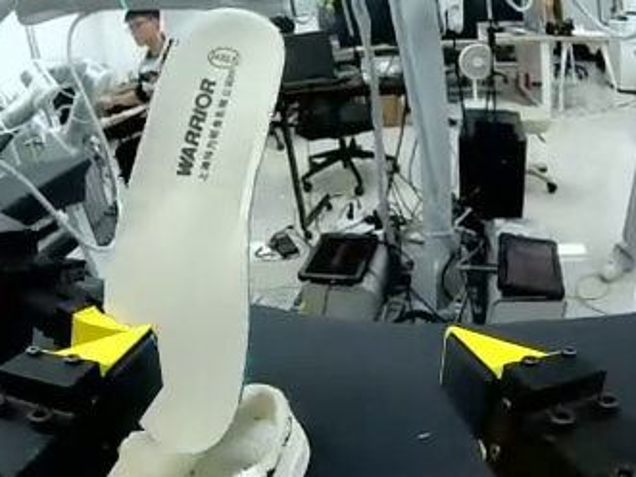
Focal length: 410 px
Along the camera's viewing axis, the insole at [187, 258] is 19.7 centimetres out.
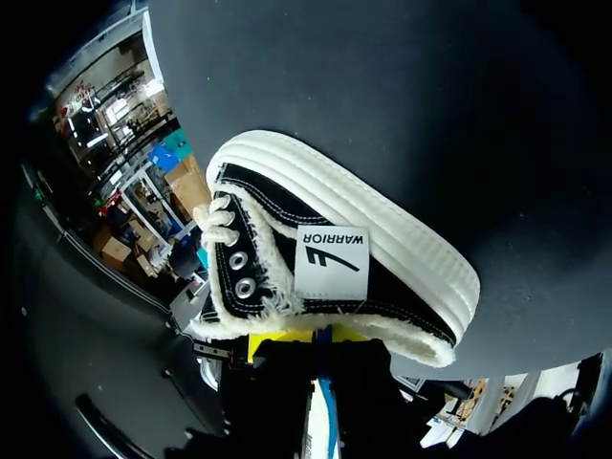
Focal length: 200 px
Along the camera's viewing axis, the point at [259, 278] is 9.7 centimetres out.
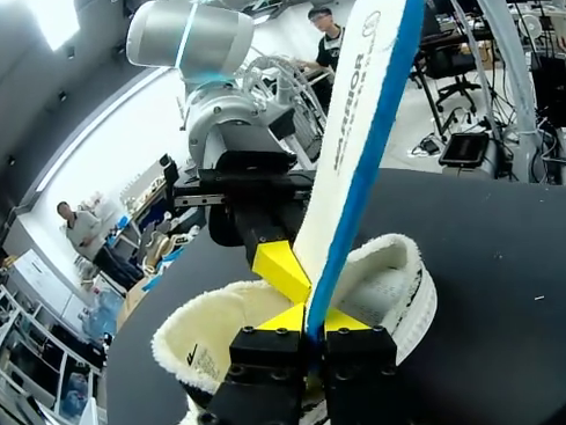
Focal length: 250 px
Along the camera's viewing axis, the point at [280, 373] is 6.9 centimetres out.
